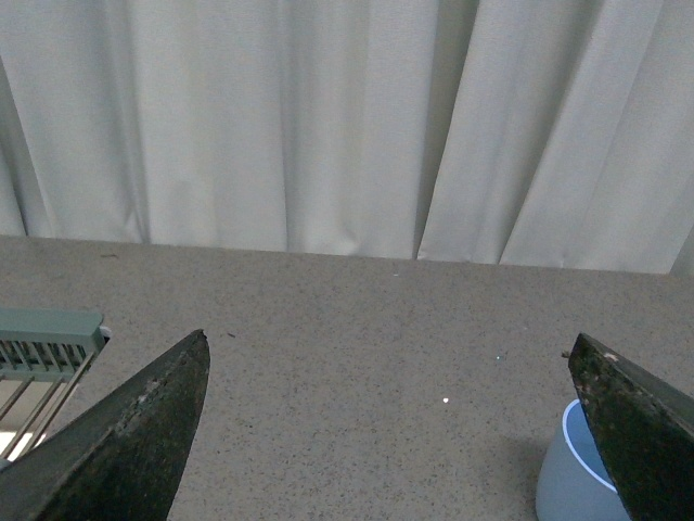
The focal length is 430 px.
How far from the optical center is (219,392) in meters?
0.425

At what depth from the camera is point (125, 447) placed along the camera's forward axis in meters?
0.068

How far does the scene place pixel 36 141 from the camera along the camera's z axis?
0.557m

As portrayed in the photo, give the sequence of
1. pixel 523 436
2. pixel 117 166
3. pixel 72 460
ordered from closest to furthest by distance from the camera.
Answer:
pixel 72 460
pixel 523 436
pixel 117 166

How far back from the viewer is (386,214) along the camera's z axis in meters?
0.606

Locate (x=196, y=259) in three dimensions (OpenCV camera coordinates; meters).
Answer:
(-0.213, -0.010, 0.616)

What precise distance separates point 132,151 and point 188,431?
0.587 meters

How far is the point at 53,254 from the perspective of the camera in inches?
23.91

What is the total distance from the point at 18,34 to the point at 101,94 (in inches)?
3.75

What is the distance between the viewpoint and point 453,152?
0.547 metres

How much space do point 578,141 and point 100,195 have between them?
64.2 cm

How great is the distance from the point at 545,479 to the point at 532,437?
0.083 m

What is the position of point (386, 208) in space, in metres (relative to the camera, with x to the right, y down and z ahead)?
(0.055, -0.080, 0.600)

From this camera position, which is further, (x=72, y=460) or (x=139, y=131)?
(x=139, y=131)

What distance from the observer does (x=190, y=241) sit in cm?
64.1

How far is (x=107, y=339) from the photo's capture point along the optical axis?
1.649 feet

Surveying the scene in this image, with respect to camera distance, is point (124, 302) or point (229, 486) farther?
point (124, 302)
